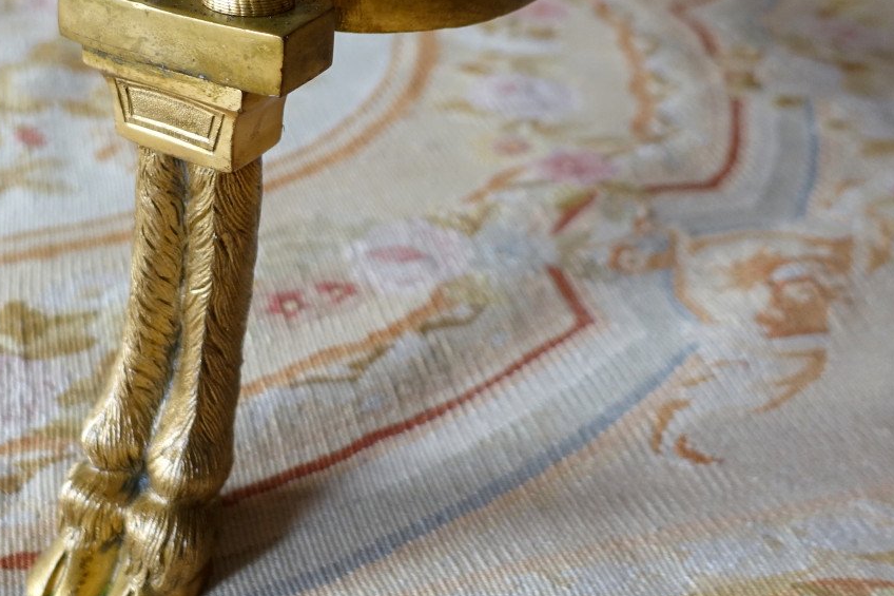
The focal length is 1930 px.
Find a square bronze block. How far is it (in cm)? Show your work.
Pixel: (199, 32)
Edge pixels: (58, 8), (331, 52)
Span in pixels = √((331 − 58)² + (52 − 8)²) = 277 px
True span ≈ 7.1 cm
Distance from the camera = focal length × true span ÷ span in pixels = 1930 × 7.1 ÷ 277 = 49.5 cm
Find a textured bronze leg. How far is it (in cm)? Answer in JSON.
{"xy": [191, 418], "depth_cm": 53.5}
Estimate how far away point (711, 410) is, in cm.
64.0
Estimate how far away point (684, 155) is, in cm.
80.2
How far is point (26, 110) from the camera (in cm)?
77.6
